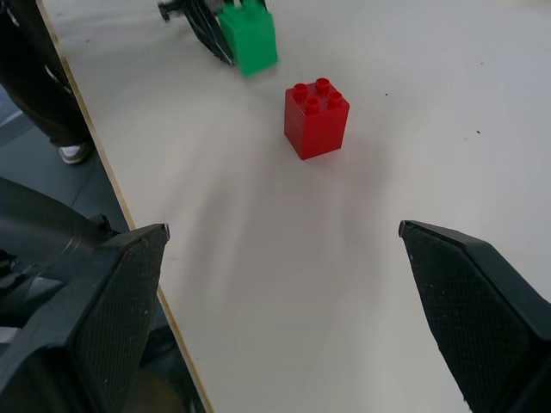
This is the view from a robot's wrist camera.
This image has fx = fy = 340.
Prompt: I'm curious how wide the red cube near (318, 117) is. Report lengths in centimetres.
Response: Around 4.2 centimetres, I'd say.

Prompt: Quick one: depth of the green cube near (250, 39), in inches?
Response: The depth is 10.3 inches.

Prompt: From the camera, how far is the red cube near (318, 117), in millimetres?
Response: Depth: 204 millimetres.

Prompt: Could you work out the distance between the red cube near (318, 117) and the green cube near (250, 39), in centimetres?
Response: About 10.4 centimetres apart.

